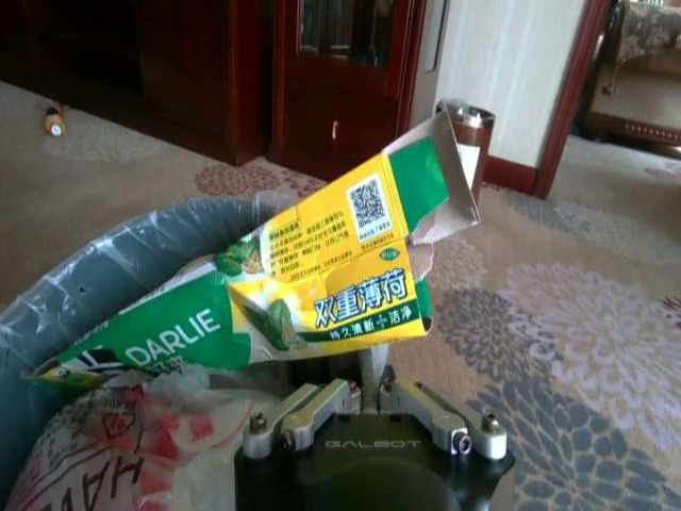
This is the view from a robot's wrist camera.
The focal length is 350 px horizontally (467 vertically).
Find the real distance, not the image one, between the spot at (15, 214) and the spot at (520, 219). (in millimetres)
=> 1635 mm
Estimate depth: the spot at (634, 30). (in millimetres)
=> The spot at (634, 30) sits about 2472 mm away.
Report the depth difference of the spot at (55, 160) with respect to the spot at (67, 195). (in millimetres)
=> The spot at (55, 160) is 177 mm farther back.
